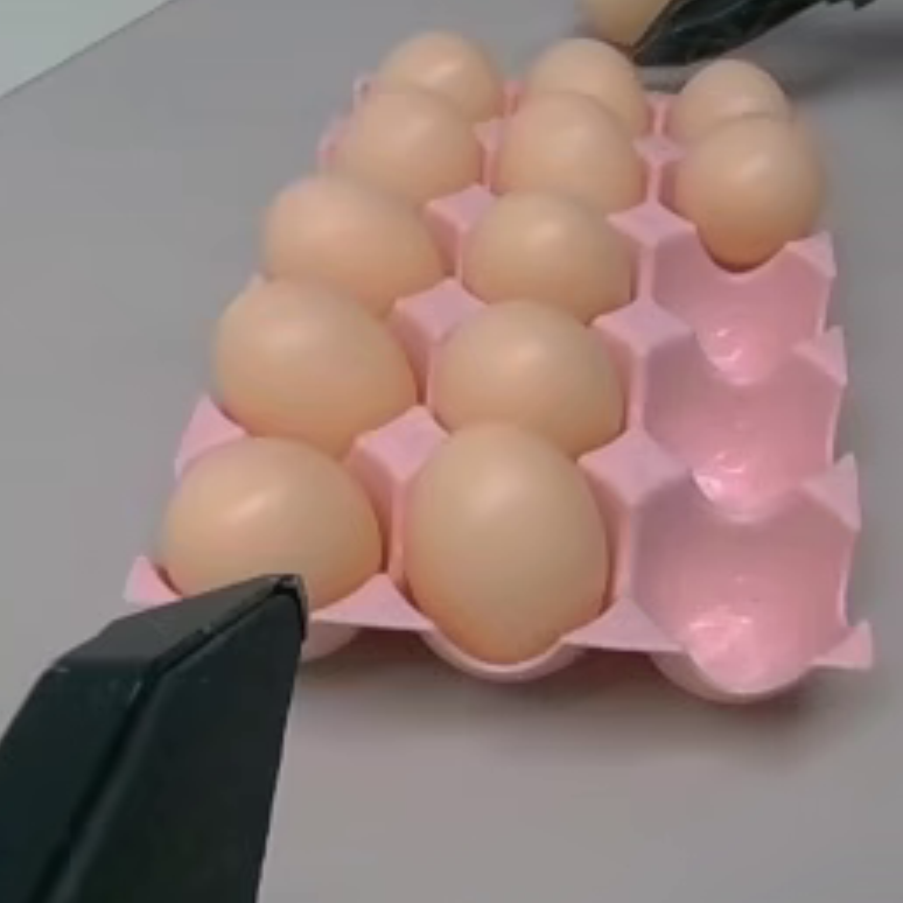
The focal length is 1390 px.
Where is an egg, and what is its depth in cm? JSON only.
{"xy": [502, 516], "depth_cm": 24.5}
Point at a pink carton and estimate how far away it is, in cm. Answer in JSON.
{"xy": [726, 488], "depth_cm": 28.6}
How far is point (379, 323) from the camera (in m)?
0.288
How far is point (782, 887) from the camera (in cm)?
23.4
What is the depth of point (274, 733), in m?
0.096
